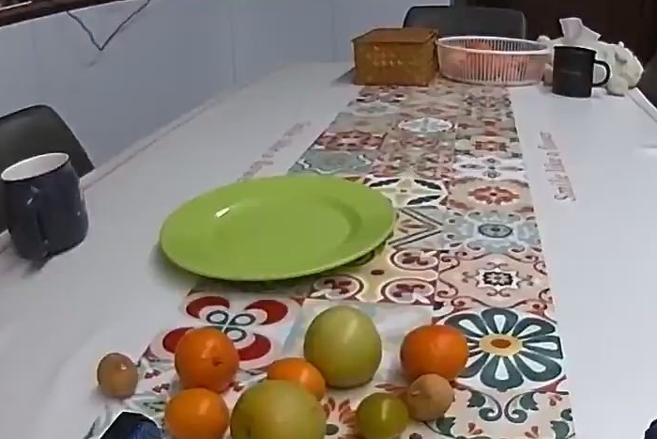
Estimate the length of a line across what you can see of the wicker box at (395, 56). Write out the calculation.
Physical size ≈ 16.7 cm
Edge pixels: (354, 56), (435, 56)
Size in pixels = 435 - 354 = 81 px
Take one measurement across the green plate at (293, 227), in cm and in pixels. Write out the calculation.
Physical size ≈ 21.6 cm
Edge pixels: (159, 240), (394, 217)
Size in pixels = sqrt((394 - 159)^2 + (240 - 217)^2) = 236 px
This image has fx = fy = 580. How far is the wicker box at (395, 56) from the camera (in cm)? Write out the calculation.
Distance = focal length * physical size / size in pixels = 580 * 16.7 / 81 = 119.6 cm
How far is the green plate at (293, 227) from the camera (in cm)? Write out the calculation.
Distance = focal length * physical size / size in pixels = 580 * 21.6 / 236 = 53.1 cm
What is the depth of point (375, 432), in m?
0.30
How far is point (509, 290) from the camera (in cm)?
45.2
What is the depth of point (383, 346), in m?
0.39
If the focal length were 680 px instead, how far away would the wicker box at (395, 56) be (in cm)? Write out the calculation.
Distance = focal length * physical size / size in pixels = 680 * 16.7 / 81 = 140.2 cm
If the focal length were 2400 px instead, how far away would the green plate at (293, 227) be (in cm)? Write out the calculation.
Distance = focal length * physical size / size in pixels = 2400 * 21.6 / 236 = 219.7 cm
